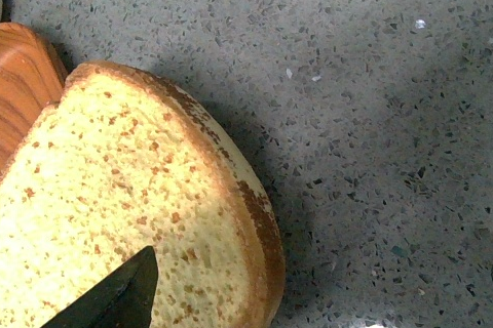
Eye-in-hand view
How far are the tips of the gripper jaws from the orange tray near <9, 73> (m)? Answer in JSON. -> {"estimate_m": 0.177}
